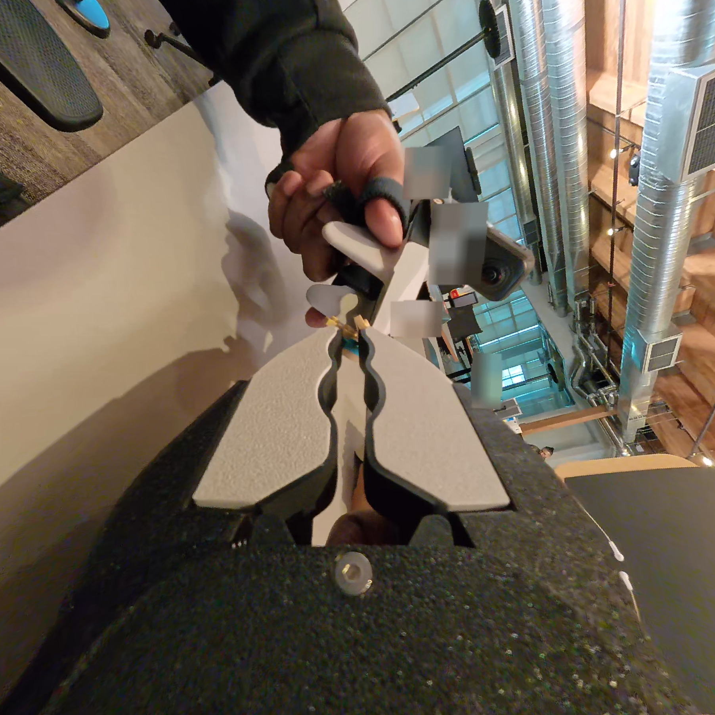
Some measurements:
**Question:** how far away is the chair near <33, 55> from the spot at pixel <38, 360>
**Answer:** Approximately 0.302 m

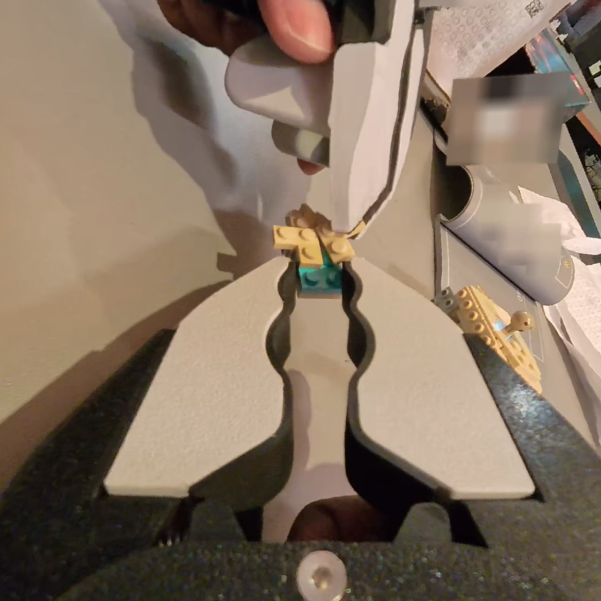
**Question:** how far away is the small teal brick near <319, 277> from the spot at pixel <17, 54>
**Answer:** Approximately 0.136 m

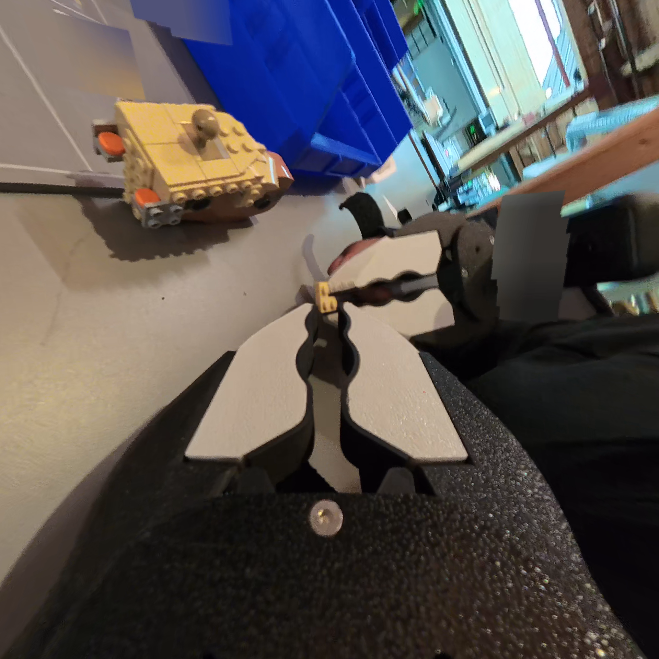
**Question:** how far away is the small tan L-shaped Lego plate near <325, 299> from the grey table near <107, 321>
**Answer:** Approximately 0.095 m

